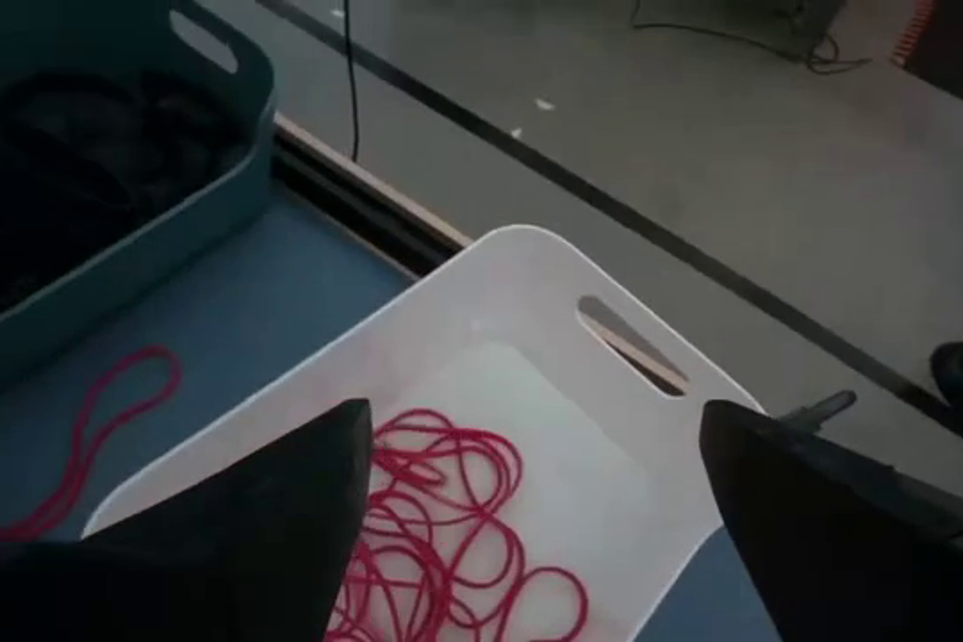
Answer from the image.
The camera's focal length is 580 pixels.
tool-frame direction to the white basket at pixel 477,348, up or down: down
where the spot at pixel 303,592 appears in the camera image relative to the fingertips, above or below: below
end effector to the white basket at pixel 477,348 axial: 17.1 cm
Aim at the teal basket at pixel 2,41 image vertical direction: up
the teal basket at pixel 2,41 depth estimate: 26.8 cm
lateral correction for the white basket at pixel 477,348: left
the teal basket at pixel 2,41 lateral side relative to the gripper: left
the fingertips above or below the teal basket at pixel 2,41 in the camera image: below
